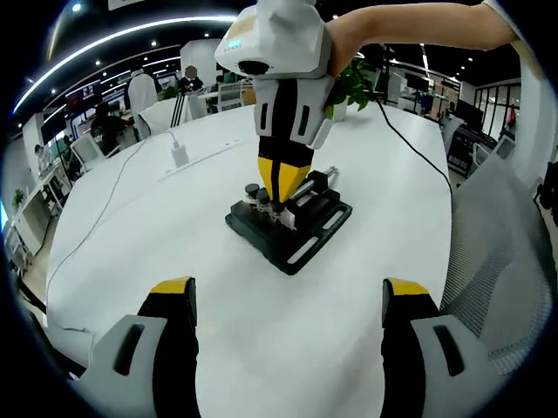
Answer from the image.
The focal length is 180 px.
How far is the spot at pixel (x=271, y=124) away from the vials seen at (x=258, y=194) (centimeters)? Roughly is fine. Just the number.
8

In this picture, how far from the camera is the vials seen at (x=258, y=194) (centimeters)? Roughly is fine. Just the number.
21

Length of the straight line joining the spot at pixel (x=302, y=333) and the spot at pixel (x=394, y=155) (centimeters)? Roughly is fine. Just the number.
52

